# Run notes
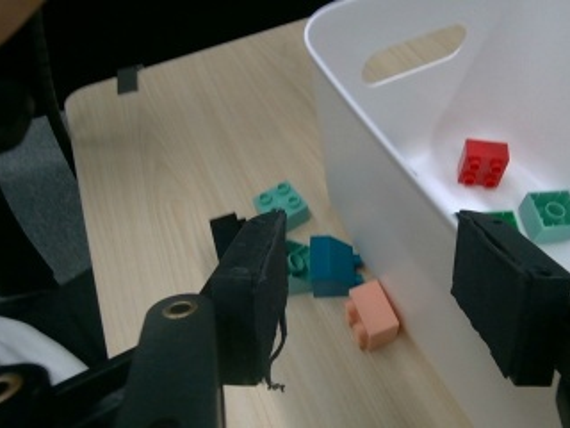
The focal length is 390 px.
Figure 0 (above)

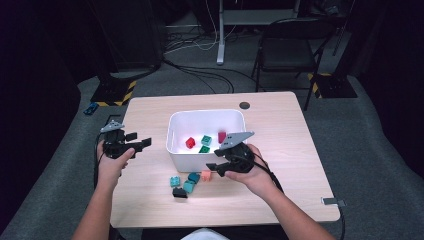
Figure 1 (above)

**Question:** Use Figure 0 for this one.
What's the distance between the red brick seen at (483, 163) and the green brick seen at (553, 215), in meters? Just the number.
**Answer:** 0.061

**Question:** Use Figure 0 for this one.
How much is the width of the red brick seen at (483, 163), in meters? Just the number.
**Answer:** 0.034

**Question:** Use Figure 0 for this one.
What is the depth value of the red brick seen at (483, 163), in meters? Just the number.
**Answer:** 0.290

